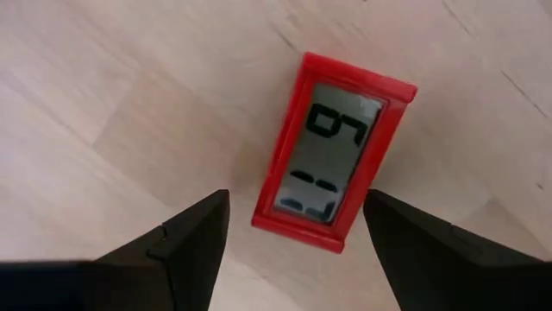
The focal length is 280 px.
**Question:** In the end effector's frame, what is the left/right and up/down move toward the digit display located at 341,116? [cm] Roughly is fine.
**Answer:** 1 to the right, then 4 up

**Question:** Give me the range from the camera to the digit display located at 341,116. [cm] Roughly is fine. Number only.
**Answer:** 9

